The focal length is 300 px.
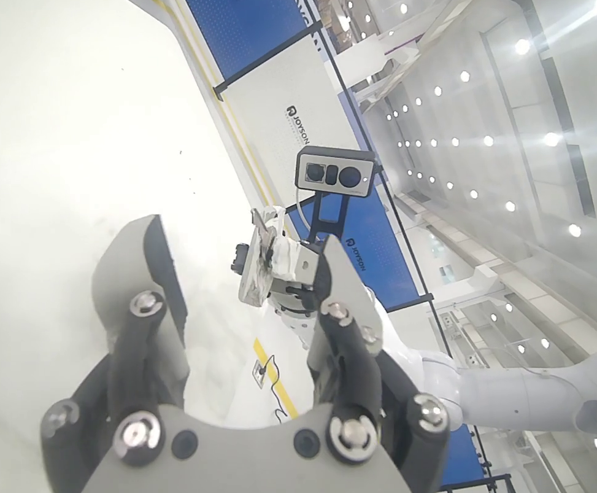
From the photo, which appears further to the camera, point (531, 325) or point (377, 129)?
point (377, 129)

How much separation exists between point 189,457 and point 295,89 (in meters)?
2.909

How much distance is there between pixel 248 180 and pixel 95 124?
2.666 meters

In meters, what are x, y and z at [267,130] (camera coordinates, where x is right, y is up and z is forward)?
(-0.287, 1.095, 2.741)

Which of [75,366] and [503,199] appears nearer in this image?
[75,366]

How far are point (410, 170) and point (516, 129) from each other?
249.2 cm

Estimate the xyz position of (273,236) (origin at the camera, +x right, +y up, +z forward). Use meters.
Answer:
(-0.013, 0.006, 0.157)

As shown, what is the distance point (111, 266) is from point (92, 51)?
0.369m

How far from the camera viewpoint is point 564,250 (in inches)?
226.90

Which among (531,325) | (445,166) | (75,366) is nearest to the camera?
(75,366)

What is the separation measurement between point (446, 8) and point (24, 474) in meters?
7.909

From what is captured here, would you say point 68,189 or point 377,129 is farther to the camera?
point 377,129

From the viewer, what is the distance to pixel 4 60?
0.639 feet

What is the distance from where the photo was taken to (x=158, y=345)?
0.260 feet

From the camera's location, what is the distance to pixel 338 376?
7.8 cm

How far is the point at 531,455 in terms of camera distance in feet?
18.504

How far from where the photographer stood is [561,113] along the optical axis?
5.106 meters

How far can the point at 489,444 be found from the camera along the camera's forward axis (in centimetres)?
575.8

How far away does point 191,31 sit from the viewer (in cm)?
249.0

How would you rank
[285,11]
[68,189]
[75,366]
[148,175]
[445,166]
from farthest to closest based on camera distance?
[445,166] → [285,11] → [148,175] → [68,189] → [75,366]

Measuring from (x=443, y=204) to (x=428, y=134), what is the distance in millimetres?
1797

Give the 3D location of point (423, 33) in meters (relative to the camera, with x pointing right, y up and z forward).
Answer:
(2.596, 4.417, 6.222)

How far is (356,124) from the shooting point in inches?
106.07
